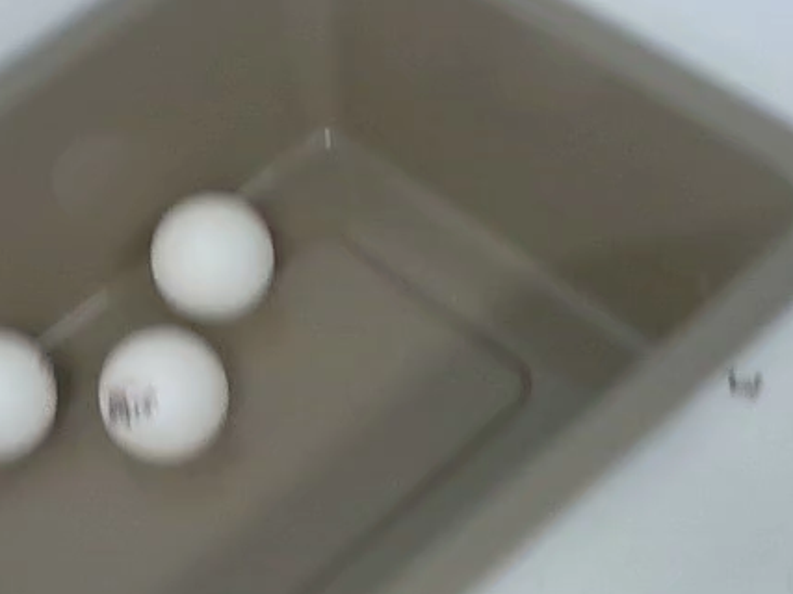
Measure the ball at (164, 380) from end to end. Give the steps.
Real size ≈ 4.1 cm
Endpoints: (164, 327), (164, 463)
Size in the image = 463 - 327 = 136 px
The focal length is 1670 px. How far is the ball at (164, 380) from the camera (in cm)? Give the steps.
Distance from the camera = focal length · real size / size in the image = 1670 · 4.1 / 136 = 50.3 cm
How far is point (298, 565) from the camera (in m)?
0.499
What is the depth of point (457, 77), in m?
0.531
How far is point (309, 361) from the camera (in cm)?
54.3
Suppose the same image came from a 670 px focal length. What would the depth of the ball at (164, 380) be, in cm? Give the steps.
Distance from the camera = focal length · real size / size in the image = 670 · 4.1 / 136 = 20.2 cm
